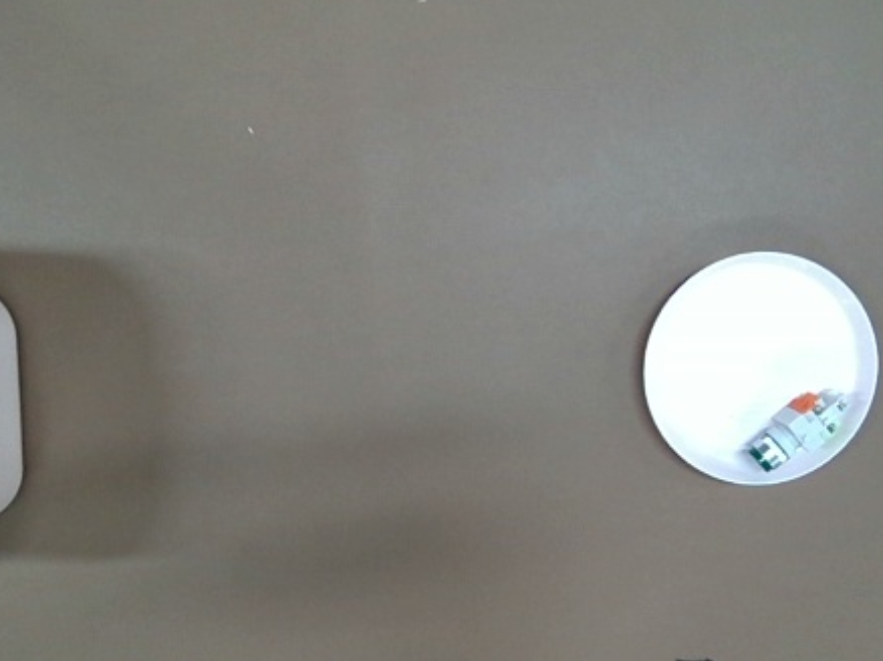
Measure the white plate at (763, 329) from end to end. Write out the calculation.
Real size ≈ 18.4 cm
Endpoints: (762, 252), (762, 484)
Size in the image = 484 − 252 = 232 px
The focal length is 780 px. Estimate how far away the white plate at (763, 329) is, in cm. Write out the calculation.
Distance from the camera = focal length × real size / size in the image = 780 × 18.4 / 232 = 61.9 cm
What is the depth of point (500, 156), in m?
0.613
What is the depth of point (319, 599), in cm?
66.1
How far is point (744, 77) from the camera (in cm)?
60.1
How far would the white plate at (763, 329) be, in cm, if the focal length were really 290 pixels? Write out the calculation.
Distance from the camera = focal length × real size / size in the image = 290 × 18.4 / 232 = 23.0 cm
